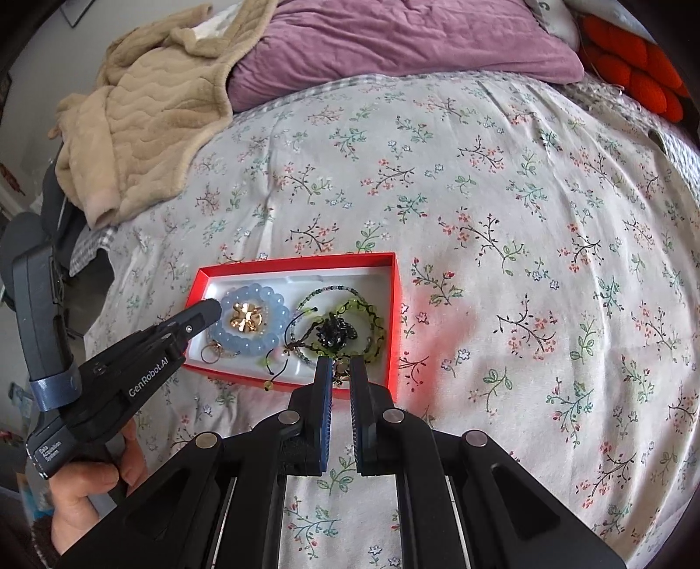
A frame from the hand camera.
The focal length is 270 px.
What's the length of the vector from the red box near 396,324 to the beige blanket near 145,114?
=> 787 millimeters
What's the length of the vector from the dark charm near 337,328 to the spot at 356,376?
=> 72 millimeters
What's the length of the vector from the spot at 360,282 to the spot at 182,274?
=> 253 millimeters
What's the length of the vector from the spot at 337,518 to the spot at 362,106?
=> 453 millimeters
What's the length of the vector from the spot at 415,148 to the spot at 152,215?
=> 471 millimeters
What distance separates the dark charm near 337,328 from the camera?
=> 174 millimeters
